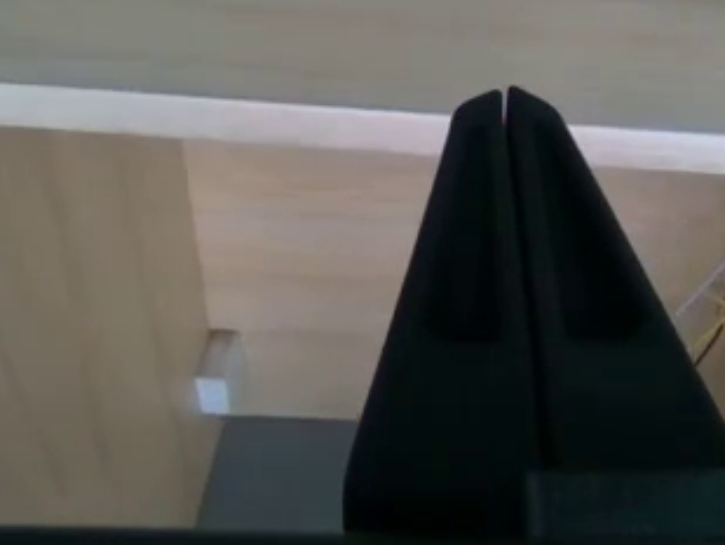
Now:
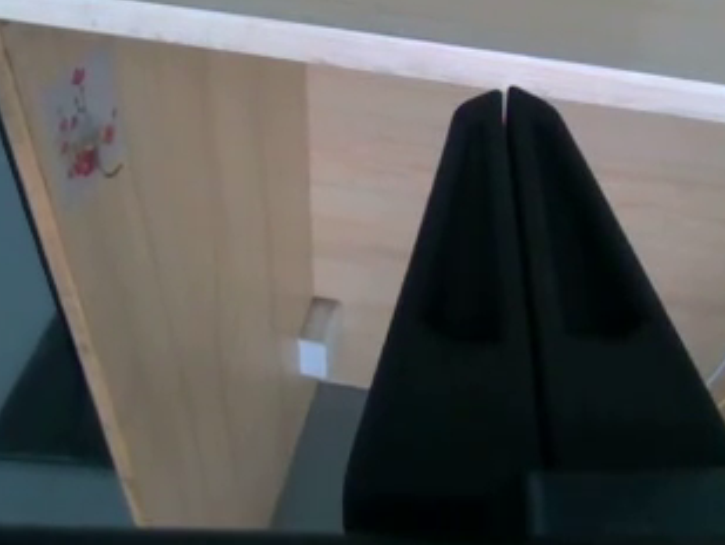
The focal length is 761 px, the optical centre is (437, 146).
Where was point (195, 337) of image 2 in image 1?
[60, 407]
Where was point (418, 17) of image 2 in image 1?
[236, 68]
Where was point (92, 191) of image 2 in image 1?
out of view
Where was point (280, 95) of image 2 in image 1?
hidden
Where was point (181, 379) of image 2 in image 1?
[46, 456]
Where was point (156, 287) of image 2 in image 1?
out of view
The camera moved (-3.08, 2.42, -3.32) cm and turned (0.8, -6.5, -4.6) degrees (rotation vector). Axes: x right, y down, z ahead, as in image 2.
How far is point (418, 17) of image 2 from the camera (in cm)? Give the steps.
Same point in image 1: (236, 68)
Lens distortion: small
Without the rotation = (236, 68) rotated by (-0.8, 6.5, 4.6) degrees = (332, 68)
Disparity in x = 332 − 418 = -86 px
Pixels from centre = 332 − 437 = -105 px
Depth = (focal length × move right − pixels from centre × move ahead) ÷ disparity = (761 × (-3.08) − (-105) × (-3.32)) ÷ (-86) = (-2343.88 − 348.6) ÷ (-86) = -2692.48 ÷ (-86) = 31.3 cm
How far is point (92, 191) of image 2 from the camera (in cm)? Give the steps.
Same point in image 1: out of view, so can't triangulate
Depth ≈ 42.4 cm
